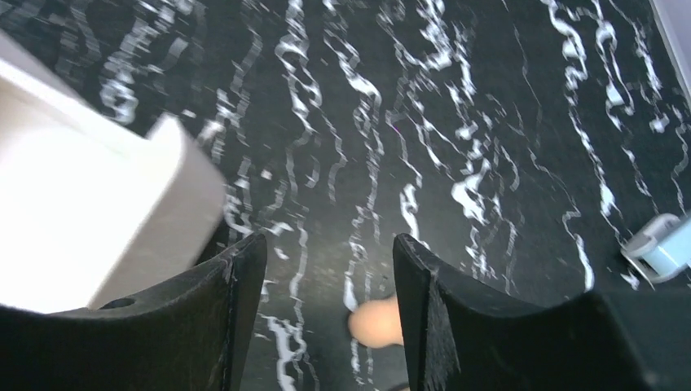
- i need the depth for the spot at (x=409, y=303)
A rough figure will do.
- 0.11 m.
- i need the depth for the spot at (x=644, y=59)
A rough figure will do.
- 0.35 m.
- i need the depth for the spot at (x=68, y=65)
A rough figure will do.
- 0.32 m.
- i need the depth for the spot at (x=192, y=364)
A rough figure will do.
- 0.08 m.
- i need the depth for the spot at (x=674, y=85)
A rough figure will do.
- 0.35 m.
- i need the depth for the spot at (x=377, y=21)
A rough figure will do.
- 0.35 m.
